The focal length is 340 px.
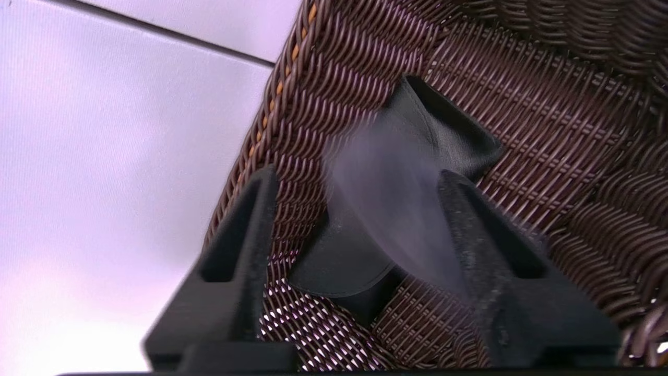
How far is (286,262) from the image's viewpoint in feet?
0.908

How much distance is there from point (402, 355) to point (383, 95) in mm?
191

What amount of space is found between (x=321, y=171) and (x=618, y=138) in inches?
6.68

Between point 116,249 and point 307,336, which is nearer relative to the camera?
point 116,249

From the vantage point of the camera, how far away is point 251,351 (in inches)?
2.62

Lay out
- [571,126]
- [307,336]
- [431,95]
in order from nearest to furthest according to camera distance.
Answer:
[571,126] < [431,95] < [307,336]

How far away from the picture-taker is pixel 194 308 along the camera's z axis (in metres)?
0.077

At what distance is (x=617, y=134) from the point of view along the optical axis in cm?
17.2

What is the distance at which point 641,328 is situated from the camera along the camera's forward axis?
4.26 inches

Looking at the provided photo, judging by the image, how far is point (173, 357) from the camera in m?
0.067

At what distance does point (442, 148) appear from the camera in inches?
8.11

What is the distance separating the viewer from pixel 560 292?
0.262 feet

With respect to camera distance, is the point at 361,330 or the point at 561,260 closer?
the point at 561,260

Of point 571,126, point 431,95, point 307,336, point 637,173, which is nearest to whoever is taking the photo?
point 637,173

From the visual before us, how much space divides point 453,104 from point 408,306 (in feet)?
0.485

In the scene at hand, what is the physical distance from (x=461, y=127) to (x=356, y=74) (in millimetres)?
72

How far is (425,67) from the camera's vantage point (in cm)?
22.8

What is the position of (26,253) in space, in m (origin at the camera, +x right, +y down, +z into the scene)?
(-0.177, 0.037, 0.193)

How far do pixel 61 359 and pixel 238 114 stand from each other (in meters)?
0.239

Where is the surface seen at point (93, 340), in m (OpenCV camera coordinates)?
(-0.192, 0.120, 0.266)

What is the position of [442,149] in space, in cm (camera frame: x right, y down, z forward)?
(6.7, -2.5, 20.6)

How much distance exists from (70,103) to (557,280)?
20.8cm

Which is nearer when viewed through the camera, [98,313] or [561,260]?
[561,260]
